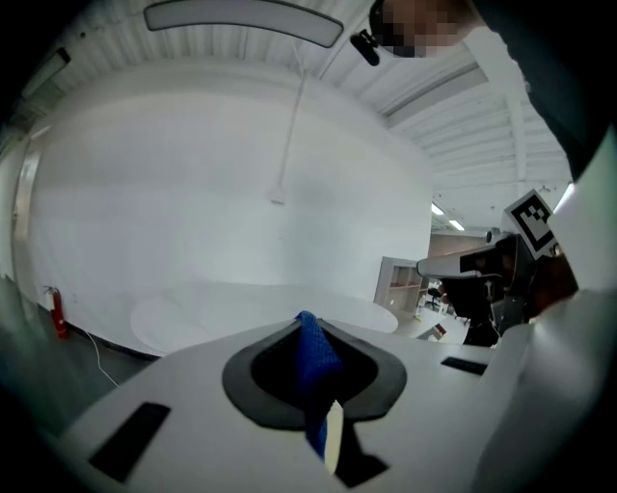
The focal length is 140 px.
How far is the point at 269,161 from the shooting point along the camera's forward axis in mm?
852

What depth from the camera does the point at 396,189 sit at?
130.7 cm

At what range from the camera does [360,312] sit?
0.706m

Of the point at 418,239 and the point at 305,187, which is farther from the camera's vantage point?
the point at 418,239

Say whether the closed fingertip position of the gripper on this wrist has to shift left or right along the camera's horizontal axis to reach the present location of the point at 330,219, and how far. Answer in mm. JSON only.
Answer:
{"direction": "right", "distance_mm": 148}

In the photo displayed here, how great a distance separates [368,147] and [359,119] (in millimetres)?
304

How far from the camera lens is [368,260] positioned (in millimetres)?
1228

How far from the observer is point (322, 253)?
3.442 ft

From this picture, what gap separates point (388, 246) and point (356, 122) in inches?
48.38

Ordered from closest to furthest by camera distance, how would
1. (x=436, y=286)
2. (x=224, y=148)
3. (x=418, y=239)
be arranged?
(x=224, y=148) → (x=418, y=239) → (x=436, y=286)

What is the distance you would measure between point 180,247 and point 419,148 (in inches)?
108.77

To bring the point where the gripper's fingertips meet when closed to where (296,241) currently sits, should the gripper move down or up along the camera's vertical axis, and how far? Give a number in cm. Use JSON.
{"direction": "up", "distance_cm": 9.7}

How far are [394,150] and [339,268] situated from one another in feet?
4.616

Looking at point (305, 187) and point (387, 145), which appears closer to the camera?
point (305, 187)

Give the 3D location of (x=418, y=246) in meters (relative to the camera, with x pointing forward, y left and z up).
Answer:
(1.550, -1.354, 0.009)

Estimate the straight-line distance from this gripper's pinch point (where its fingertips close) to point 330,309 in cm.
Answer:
67.5

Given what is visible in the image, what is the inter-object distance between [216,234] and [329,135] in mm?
1102

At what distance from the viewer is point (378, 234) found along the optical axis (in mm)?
1247

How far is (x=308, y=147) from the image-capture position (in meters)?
0.935

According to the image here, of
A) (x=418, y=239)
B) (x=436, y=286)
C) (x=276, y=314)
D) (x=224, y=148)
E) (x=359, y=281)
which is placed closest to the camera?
(x=276, y=314)

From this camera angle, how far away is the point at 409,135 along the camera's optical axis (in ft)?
4.492

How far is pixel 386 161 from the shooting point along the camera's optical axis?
4.032 ft

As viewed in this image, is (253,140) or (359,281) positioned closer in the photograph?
(253,140)

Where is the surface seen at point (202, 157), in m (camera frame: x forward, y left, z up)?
(0.695, 0.652, 0.557)

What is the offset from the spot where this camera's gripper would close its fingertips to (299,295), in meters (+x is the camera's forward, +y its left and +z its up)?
(0.761, 0.067, -0.240)

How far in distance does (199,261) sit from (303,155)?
976 mm

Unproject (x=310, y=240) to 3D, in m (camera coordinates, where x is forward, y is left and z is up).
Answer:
(1.008, -0.014, 0.052)
